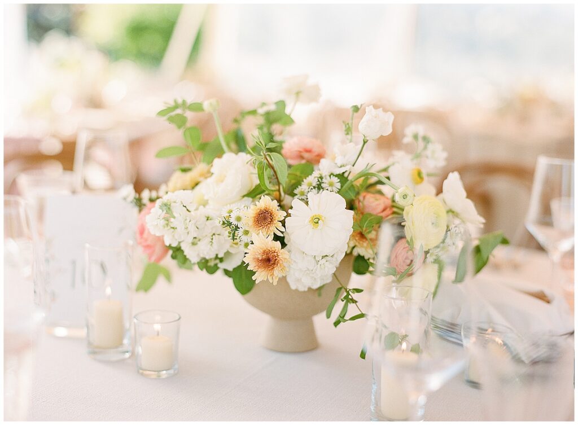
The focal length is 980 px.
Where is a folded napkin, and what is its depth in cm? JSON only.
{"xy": [504, 306], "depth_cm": 118.9}
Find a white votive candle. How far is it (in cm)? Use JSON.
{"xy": [395, 386], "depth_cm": 101.1}
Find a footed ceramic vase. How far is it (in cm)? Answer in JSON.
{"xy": [294, 310], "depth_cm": 116.6}
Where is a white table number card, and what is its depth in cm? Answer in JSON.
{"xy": [70, 250], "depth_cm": 128.1}
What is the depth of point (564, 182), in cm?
139.3
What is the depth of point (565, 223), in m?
1.415
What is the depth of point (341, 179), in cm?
111.5
